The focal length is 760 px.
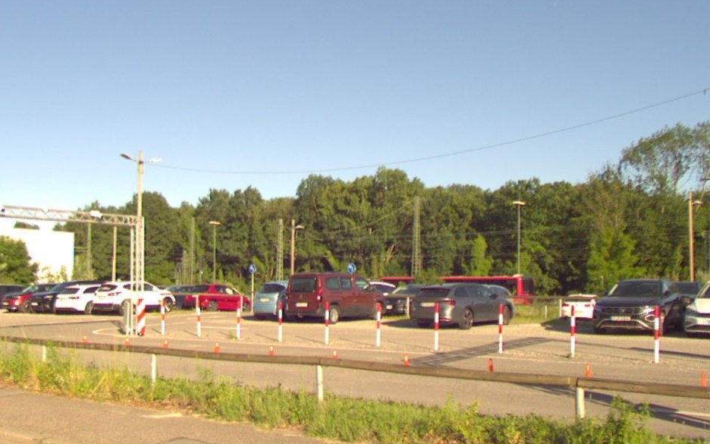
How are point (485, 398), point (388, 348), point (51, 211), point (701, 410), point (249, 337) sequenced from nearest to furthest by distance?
point (701, 410), point (485, 398), point (388, 348), point (51, 211), point (249, 337)

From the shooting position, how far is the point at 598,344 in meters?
18.2

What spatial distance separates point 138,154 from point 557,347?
28.5 meters

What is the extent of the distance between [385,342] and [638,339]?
6216mm

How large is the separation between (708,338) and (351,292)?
1194cm

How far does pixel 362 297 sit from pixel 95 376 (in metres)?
17.7

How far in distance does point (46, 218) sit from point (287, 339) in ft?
23.7

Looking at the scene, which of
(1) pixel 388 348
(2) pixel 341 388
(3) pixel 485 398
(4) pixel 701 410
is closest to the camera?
(4) pixel 701 410

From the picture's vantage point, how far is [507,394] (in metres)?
10.4

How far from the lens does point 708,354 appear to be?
15.9 meters

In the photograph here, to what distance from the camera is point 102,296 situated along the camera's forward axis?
33.8 m

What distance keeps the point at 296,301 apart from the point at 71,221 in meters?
9.39

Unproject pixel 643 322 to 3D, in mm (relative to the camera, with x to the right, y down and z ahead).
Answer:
(7636, 2635, 21004)

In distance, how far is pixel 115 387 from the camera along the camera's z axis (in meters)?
9.89

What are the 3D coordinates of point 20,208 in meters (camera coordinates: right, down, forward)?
(-8.66, -0.37, 18.90)

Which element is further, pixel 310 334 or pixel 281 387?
pixel 310 334

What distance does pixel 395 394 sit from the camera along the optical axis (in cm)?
1049

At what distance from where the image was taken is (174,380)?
11440mm

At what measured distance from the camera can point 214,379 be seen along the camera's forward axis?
10.9m

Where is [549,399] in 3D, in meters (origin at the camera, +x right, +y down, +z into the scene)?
(2.49, 2.23, 9.97)

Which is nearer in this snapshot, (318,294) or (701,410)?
(701,410)

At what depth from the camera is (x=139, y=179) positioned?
39998 mm

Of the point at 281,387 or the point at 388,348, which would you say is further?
the point at 388,348
